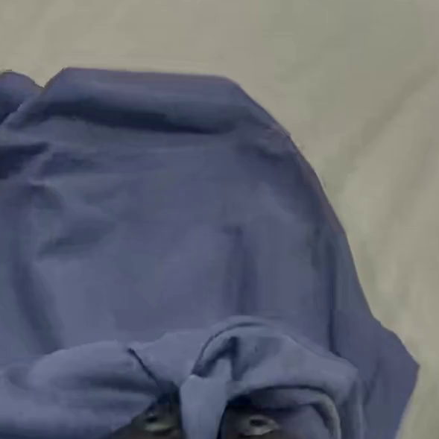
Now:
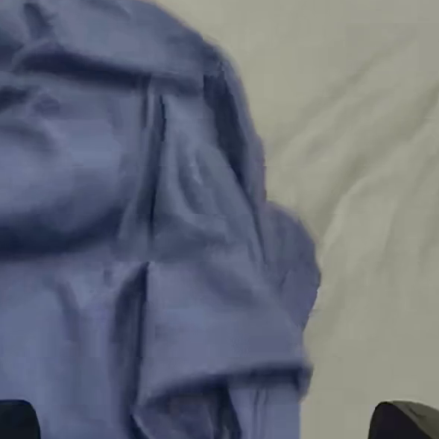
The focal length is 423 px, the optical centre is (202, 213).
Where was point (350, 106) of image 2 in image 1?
out of view
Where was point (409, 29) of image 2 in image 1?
out of view
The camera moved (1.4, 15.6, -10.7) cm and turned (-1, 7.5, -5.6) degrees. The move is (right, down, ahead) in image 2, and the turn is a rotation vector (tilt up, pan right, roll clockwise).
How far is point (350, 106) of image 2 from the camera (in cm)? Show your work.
Match in image 1: out of view, so can't triangulate
Estimated depth: about 28.9 cm
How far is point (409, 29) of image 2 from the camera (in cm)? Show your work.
Match in image 1: out of view, so can't triangulate
Estimated depth: about 39.5 cm
